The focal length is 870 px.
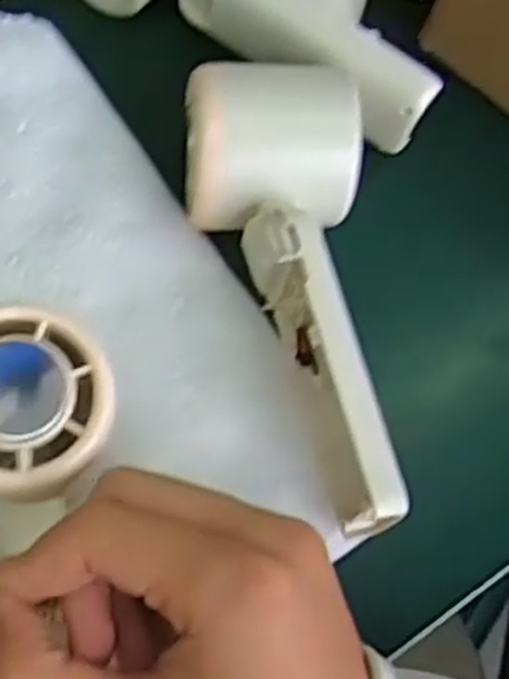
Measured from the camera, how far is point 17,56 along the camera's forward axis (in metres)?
0.340

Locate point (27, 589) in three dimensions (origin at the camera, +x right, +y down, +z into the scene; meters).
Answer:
(-0.059, 0.066, 0.221)

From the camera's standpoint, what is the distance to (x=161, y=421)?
0.303 metres

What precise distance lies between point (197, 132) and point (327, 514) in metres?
0.135

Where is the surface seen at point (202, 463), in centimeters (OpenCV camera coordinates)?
(-1.8, 4.3, 30.1)

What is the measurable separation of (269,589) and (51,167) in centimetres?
19.1

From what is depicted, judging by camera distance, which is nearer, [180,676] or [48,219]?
[180,676]

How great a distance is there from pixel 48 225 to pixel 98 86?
0.063 m

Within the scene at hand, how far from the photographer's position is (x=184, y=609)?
206mm

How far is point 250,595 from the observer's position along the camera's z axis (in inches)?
8.01

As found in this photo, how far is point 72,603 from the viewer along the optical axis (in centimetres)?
22.9

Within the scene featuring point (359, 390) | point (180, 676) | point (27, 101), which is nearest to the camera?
point (180, 676)

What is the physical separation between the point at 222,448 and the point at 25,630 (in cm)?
10.3

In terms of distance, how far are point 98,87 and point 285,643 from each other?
0.748 feet

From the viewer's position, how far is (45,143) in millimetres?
329

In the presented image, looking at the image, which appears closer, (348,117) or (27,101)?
(348,117)

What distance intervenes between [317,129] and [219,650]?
171 millimetres

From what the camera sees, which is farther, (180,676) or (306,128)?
(306,128)

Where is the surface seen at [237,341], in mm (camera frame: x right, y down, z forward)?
(-6, 1, 311)

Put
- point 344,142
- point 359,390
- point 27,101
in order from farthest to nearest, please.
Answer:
1. point 27,101
2. point 344,142
3. point 359,390

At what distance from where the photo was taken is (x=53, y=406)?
24.3 centimetres

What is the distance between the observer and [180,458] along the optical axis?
0.988 ft

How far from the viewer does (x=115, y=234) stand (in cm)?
32.1
